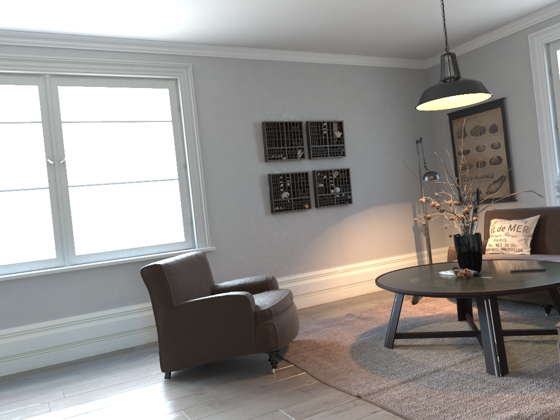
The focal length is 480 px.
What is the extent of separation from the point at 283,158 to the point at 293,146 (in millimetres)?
184

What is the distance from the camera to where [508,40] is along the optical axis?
204 inches

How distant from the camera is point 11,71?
3988 millimetres

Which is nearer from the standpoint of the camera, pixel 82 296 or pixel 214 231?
pixel 82 296

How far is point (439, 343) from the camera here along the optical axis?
3.40 m

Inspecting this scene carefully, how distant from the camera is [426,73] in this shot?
20.4 ft

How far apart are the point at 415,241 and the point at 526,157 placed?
5.21 ft

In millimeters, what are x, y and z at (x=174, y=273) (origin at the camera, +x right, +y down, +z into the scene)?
(-729, 457, 3342)

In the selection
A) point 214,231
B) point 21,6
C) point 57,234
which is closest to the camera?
point 21,6

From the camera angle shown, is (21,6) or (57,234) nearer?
(21,6)

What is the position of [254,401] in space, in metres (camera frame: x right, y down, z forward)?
(-0.14, 1.10, 2.75)

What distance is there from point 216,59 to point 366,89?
188 centimetres

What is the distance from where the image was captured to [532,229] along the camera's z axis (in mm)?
4352

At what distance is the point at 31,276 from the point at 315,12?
128 inches

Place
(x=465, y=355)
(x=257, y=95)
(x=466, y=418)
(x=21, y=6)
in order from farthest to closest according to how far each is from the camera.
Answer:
1. (x=257, y=95)
2. (x=21, y=6)
3. (x=465, y=355)
4. (x=466, y=418)

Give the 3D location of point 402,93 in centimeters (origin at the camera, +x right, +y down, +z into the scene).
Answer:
(152, -141, 602)

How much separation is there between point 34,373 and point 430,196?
15.5 ft

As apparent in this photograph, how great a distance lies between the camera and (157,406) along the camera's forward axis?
284cm

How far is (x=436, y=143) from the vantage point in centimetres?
620

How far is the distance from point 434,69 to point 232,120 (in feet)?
9.32

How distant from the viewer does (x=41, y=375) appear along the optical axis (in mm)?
3692

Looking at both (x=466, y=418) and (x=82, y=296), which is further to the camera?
(x=82, y=296)

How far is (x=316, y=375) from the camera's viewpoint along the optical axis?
3015 mm
